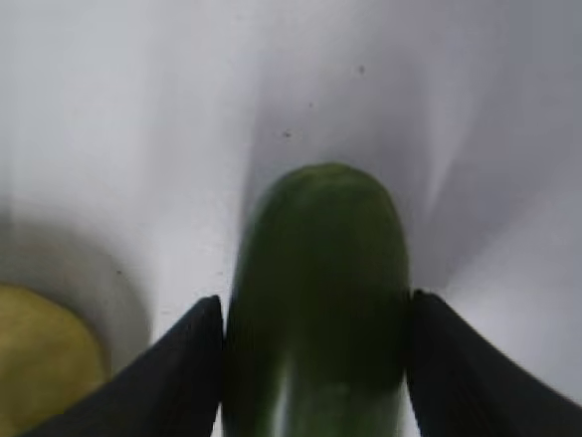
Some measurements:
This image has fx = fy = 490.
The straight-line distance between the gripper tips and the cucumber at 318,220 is three centimetres.
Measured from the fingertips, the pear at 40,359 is seven centimetres away.
